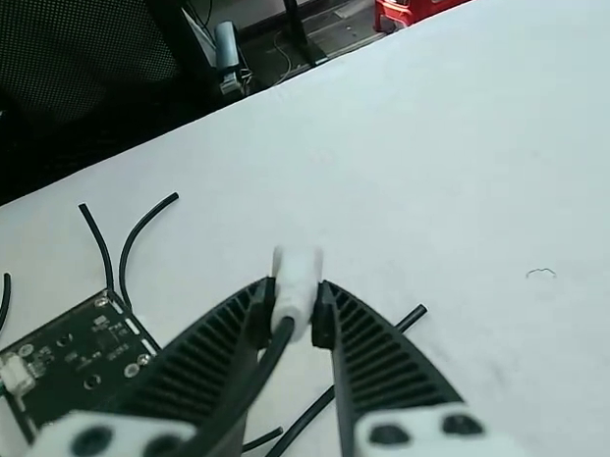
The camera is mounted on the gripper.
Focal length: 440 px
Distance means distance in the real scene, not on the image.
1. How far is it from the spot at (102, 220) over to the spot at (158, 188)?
About 5.2 centimeters.
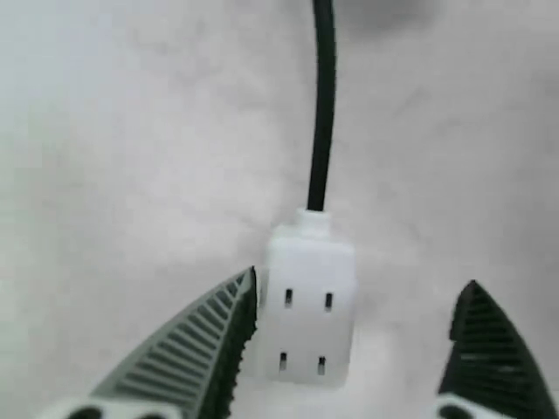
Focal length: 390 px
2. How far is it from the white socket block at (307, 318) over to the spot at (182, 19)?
About 10.5 centimeters.
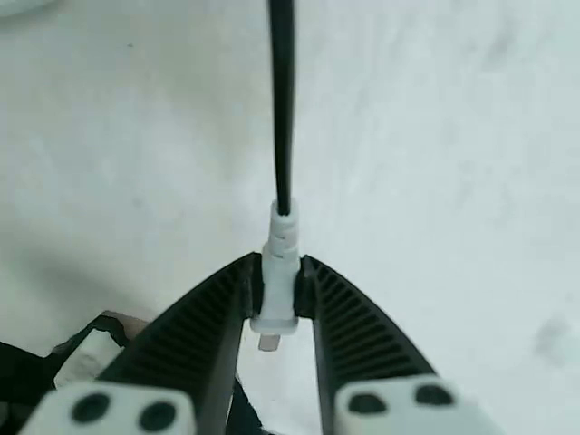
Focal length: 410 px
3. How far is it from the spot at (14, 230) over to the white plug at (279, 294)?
About 15.5 centimeters.
